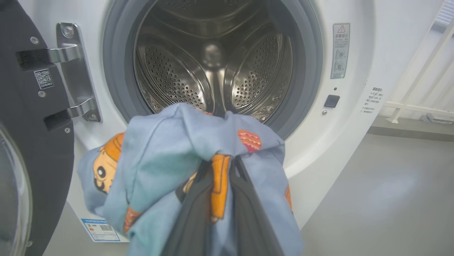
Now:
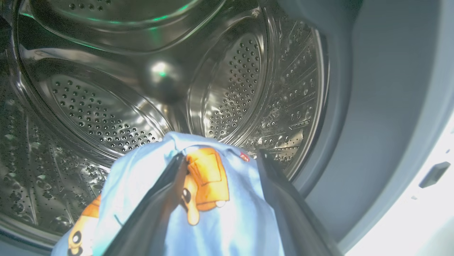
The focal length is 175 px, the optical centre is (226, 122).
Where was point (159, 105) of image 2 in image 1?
[206, 73]
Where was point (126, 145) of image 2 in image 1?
[179, 98]
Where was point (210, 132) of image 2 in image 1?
[235, 100]
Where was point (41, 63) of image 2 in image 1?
[143, 35]
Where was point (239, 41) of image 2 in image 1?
[265, 36]
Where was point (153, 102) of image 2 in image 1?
[203, 70]
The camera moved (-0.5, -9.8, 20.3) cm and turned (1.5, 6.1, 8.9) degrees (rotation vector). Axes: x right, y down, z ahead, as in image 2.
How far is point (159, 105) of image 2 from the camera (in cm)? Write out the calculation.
Match in image 1: (206, 73)
Lens distortion: small
Without the rotation = (206, 73) rotated by (-1.5, -6.1, -8.9) degrees = (180, 82)
Disparity in y = 82 - 105 = -23 px
Pixels from centre = 82 - 122 = -40 px
Depth = (focal length * move down - pixels from centre * move ahead) / disparity = (175 * (-9.8) - (-40) * 20.3) / (-23) = (-1715 - (-812)) / (-23) = -903 / (-23) = 39.3 cm
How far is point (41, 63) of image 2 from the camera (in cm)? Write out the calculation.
Match in image 1: (143, 35)
Lens distortion: too large to triangulate
Depth ~ 30.4 cm
